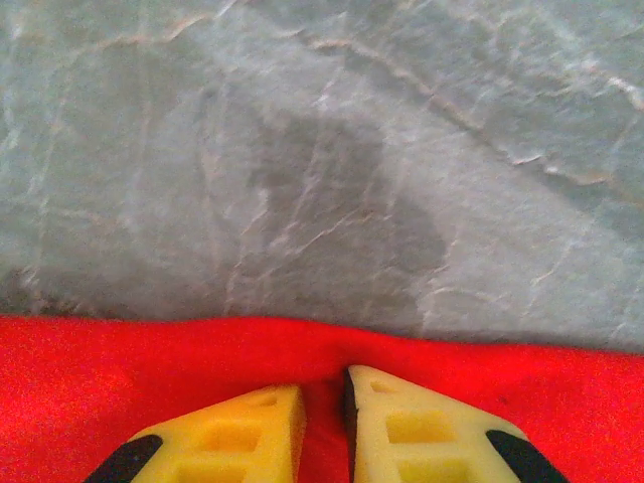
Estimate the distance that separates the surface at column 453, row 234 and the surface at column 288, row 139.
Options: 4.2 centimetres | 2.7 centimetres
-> 4.2 centimetres
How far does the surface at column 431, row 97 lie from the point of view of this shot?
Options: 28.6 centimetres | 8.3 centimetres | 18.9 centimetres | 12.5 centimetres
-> 8.3 centimetres
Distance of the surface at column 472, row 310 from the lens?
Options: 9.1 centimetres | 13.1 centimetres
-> 9.1 centimetres
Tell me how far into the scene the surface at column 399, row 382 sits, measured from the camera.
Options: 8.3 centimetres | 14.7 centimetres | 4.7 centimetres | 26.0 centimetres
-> 8.3 centimetres
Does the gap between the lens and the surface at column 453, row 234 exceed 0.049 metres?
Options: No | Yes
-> Yes
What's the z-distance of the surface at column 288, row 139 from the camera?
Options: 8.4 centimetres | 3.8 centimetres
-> 8.4 centimetres
